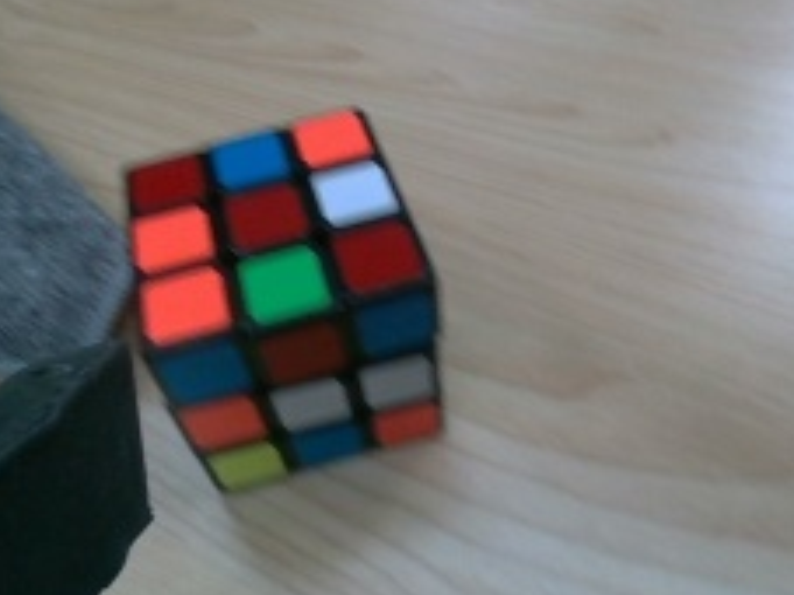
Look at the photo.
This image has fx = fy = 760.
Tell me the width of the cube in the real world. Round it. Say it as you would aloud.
five centimetres

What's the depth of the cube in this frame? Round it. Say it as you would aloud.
fourteen centimetres

